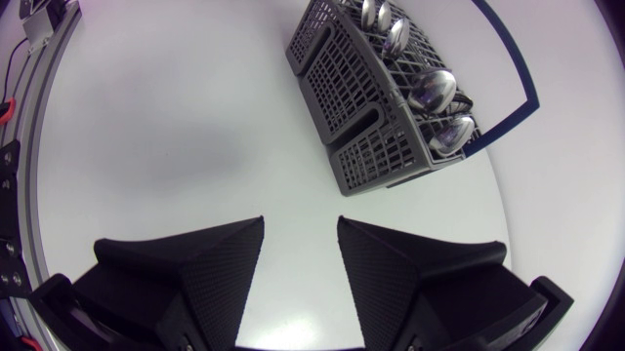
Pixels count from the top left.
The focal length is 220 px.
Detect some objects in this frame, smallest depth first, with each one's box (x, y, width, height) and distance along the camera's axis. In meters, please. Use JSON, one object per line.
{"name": "silver metal spoon", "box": [429, 116, 46, 41], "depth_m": 0.129}
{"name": "silver metal spoon", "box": [407, 69, 50, 45], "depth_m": 0.132}
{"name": "silver metal spoon", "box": [382, 19, 28, 40], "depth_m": 0.137}
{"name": "silver metal spoon", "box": [361, 0, 15, 31], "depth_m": 0.148}
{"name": "silver metal spoon", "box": [377, 1, 15, 32], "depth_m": 0.151}
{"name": "gray plastic cutlery basket", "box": [286, 0, 195, 195], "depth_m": 0.195}

